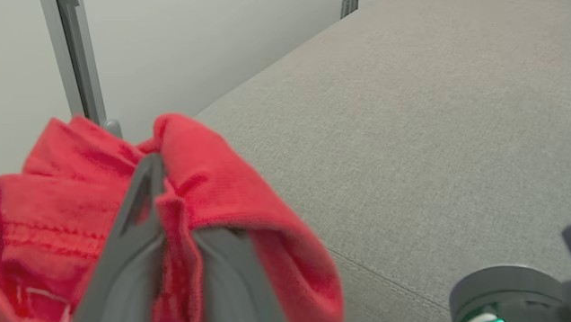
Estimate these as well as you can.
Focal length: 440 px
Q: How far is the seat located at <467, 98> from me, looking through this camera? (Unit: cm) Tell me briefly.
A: Estimated at 59.0 cm.
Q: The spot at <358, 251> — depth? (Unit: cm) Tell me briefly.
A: Maybe 42.7 cm.
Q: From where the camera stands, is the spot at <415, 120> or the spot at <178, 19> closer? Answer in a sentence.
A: The spot at <415, 120> sits closer.
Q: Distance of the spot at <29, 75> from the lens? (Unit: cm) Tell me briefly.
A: 60.7 cm from the camera.
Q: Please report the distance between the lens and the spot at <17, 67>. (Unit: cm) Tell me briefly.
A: Maybe 58.6 cm.
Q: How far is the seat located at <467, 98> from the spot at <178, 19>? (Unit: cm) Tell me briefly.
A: Best guess: 55.2 cm.
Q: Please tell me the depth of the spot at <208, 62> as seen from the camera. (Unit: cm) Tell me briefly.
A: Approximately 100.3 cm.
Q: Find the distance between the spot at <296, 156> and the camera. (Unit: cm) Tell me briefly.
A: Estimated at 51.0 cm.
